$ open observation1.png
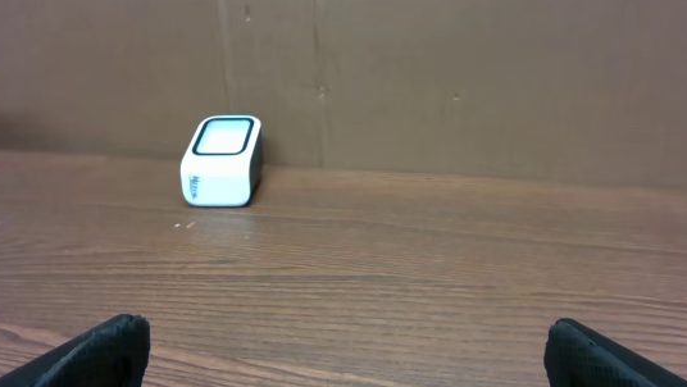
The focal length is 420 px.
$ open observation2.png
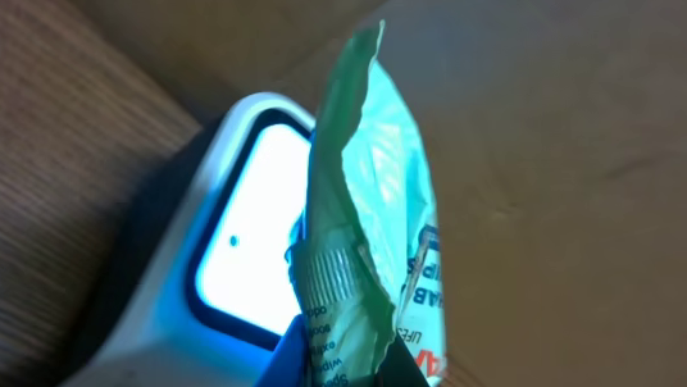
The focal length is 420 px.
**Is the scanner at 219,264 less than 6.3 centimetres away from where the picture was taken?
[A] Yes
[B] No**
B

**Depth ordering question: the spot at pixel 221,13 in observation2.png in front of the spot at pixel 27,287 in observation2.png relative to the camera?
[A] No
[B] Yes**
A

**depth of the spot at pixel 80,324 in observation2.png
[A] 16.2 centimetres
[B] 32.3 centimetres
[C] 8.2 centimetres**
A

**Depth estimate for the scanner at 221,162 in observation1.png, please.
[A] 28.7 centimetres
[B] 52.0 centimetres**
B

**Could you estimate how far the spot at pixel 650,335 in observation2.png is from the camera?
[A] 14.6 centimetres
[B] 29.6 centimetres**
B

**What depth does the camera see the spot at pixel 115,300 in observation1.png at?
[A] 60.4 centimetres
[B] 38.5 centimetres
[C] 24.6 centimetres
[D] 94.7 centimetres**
B

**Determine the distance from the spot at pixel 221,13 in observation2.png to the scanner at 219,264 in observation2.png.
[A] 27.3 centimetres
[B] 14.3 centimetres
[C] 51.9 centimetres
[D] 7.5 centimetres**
B

